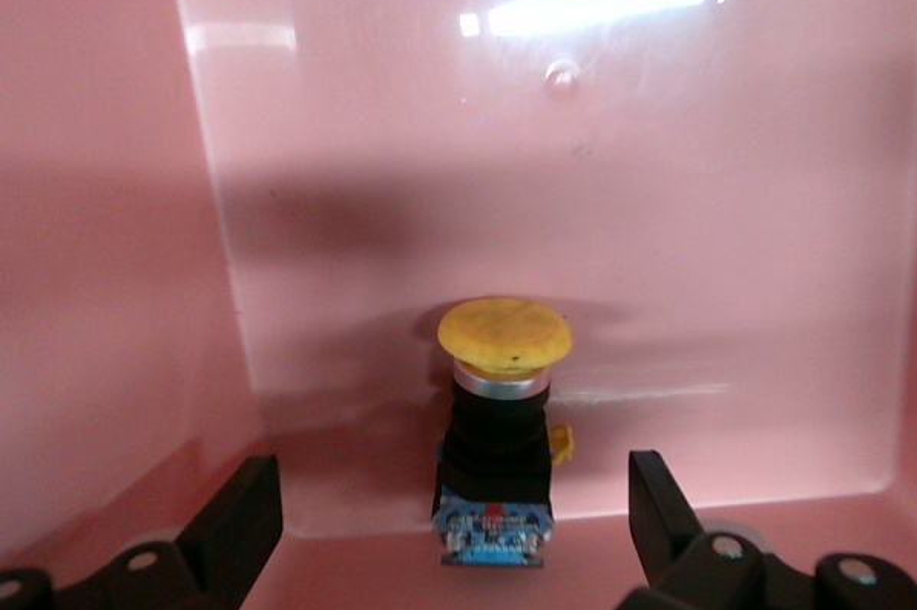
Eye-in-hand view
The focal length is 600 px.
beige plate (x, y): no beige plate visible
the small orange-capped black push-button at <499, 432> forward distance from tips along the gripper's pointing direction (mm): 6
